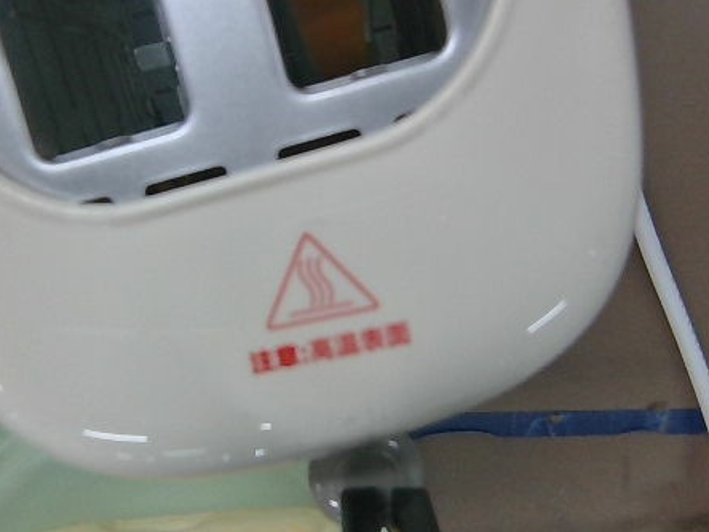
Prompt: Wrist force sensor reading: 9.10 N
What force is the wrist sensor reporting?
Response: The wrist sensor is reporting a force of 9.10 N.

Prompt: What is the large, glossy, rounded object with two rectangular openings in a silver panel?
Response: A toaster

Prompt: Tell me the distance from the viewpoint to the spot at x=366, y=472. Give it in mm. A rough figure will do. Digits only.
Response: 158

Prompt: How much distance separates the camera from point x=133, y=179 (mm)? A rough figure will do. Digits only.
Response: 116

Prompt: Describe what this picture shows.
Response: A close-up from above of a glossy cream toaster with a silver slotted top and a red hot-surface warning, on a brown surface with a strip of blue tape and a white cord beside it.

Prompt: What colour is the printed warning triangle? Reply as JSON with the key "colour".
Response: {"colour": "red"}

